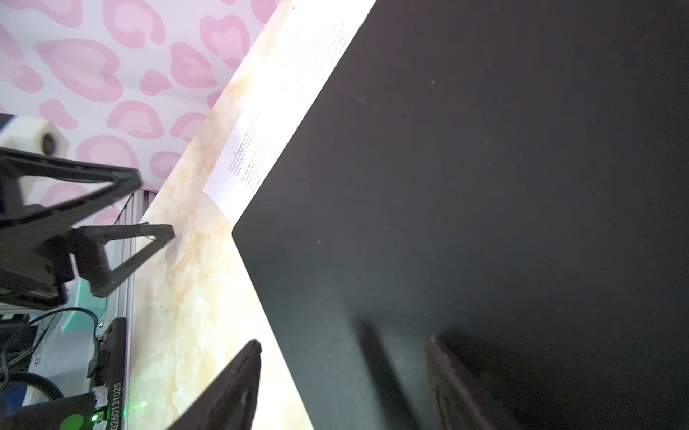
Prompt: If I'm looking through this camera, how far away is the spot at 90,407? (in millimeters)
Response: around 238 mm

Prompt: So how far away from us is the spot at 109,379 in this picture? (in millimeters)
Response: around 257 mm

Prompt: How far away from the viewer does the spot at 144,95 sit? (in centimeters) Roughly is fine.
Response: around 34 cm

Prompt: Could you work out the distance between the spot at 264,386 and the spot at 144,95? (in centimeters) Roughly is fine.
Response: around 40 cm

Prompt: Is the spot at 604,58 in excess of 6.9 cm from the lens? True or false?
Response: true

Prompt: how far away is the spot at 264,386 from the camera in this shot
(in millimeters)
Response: around 145 mm

